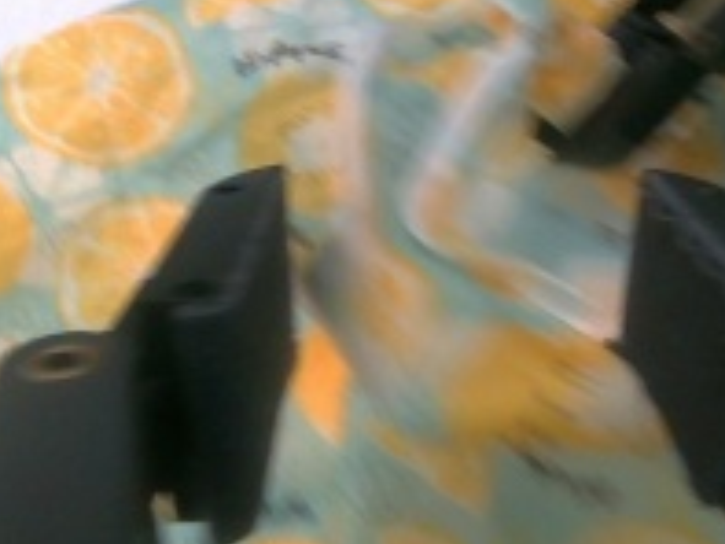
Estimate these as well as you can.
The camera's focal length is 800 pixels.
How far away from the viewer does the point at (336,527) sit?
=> about 19.0 centimeters
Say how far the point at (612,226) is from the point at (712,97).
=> about 6.0 centimeters
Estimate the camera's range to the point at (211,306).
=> about 8.0 centimeters
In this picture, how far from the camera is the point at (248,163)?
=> about 23.7 centimeters
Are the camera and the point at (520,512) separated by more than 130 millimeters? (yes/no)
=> yes
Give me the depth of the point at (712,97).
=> about 24.3 centimeters
